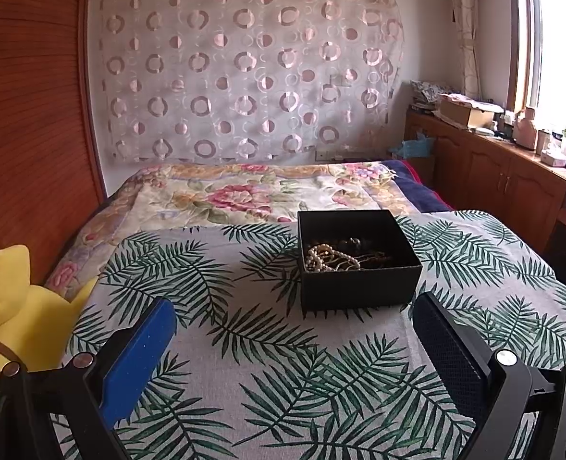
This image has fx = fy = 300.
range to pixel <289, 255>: 409 millimetres
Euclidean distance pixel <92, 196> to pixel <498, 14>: 2746 millimetres
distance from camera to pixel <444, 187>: 1804 millimetres
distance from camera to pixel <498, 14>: 1236 millimetres
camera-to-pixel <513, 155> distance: 1153 millimetres
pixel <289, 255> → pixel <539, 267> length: 411 millimetres
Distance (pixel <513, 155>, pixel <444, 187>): 662 millimetres
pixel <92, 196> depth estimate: 1131 millimetres
